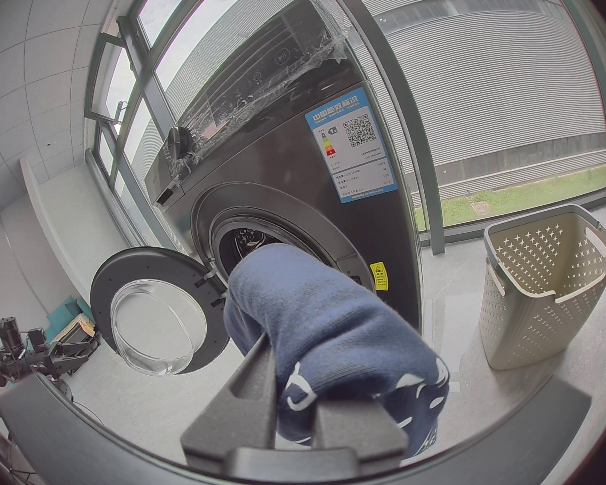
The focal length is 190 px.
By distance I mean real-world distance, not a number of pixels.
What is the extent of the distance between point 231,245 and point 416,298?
429 mm

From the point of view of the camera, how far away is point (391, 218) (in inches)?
8.12

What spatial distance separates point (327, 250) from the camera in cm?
28.7

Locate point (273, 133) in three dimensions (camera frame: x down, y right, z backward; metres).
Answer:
(-0.131, -0.034, -0.201)

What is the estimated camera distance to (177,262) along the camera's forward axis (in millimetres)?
428

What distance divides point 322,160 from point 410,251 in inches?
6.13

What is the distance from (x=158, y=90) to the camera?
97.6cm

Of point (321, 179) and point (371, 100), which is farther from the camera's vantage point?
point (321, 179)

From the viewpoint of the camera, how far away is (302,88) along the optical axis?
0.16m

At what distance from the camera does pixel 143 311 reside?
0.40 metres

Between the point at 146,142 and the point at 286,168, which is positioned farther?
the point at 146,142

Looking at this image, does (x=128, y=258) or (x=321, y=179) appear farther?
(x=128, y=258)

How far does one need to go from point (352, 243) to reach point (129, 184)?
3.03 m

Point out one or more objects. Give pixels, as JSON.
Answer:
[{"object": "garment", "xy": [324, 334]}]

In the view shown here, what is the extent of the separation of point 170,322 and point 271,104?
56.6cm

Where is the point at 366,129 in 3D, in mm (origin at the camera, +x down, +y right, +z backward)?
(-110, 65, -162)

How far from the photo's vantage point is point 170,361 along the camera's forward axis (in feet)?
1.48

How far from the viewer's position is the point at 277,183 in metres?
0.24
